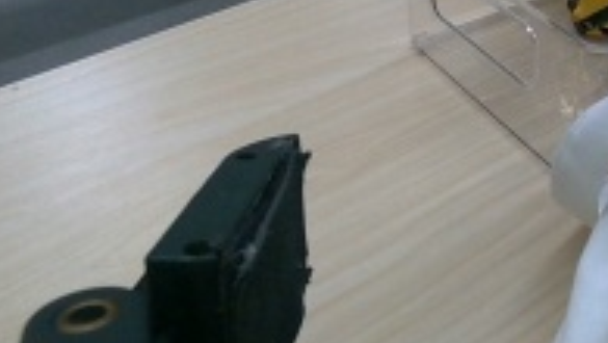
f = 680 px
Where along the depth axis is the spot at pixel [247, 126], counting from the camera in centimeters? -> 36.1 cm
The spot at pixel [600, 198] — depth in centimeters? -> 22.0 cm
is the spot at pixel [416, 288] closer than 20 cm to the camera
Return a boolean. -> False
